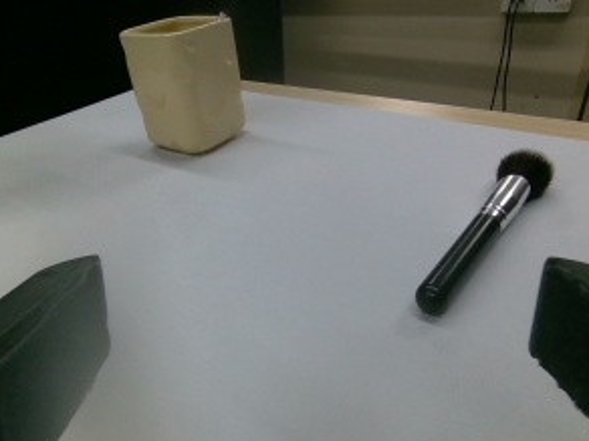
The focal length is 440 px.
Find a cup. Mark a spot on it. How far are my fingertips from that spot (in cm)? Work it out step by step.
Where the fingertips would meet: at (312, 266), depth ≈ 11.2 cm
Cup: at (178, 49), depth ≈ 35.7 cm
Forward = object depth − fingertip depth = 35.7 − 11.2 = 24.5 cm
Right of the fingertips ≈ -9.0 cm
Down from the fingertips ≈ -16.3 cm
Straight-line distance = √(forward² + right² + down²) = √(24.5² + (-9.0)² + (-16.3)²) = 30.8 cm
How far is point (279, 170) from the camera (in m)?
0.37
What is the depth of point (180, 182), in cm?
37.4
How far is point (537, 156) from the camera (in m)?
0.29
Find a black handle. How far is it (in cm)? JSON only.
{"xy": [436, 286], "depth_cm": 21.5}
